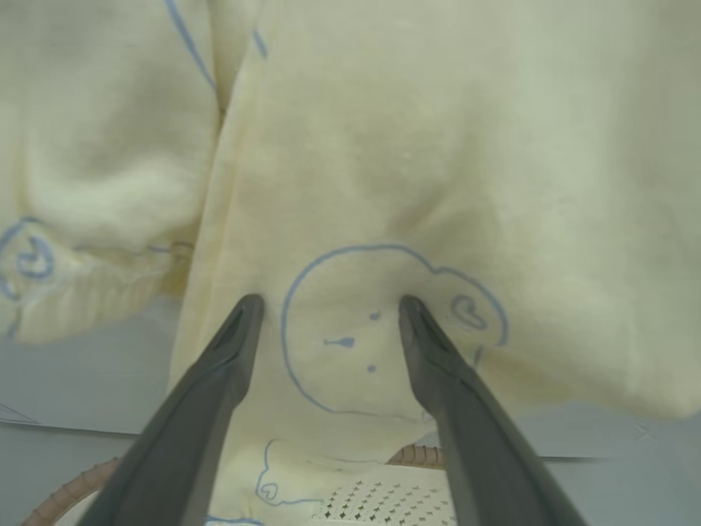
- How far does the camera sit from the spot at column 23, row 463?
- Around 11.6 in.
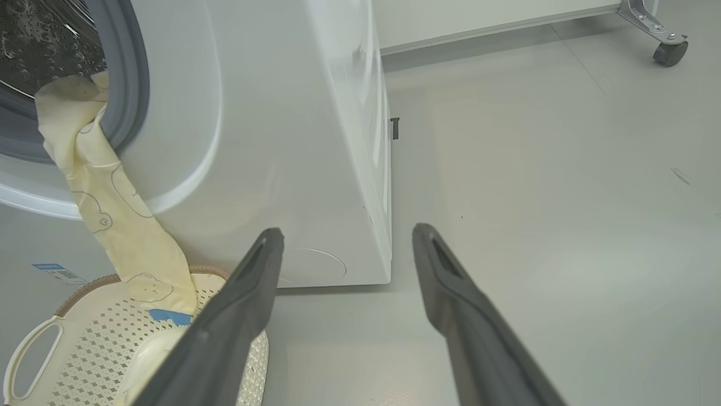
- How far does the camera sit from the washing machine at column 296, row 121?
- Around 10.3 in.
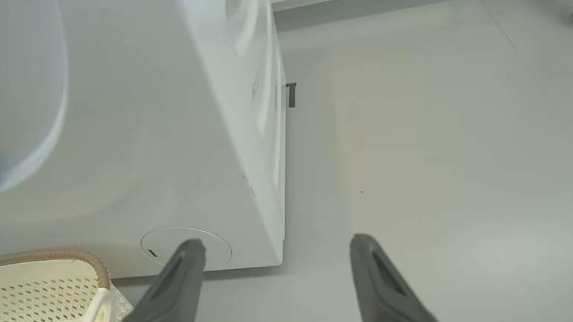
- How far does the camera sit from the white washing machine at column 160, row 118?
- Around 11.4 in.
